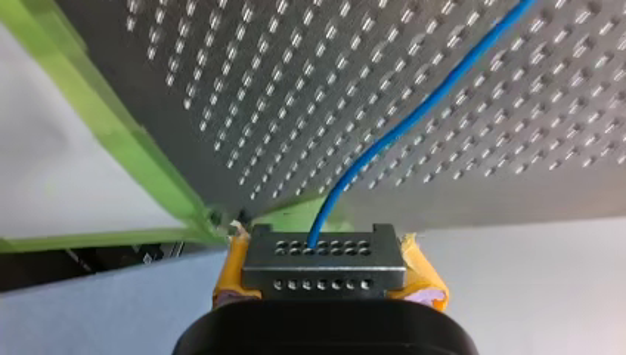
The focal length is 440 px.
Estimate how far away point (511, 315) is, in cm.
52.6
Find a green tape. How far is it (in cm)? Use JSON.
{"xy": [135, 133], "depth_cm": 32.6}
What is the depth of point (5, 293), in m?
0.469
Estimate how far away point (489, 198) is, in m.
0.328
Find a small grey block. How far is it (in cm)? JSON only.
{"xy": [325, 256], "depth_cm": 11.9}
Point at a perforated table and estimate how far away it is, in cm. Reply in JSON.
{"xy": [244, 89], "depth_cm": 28.0}
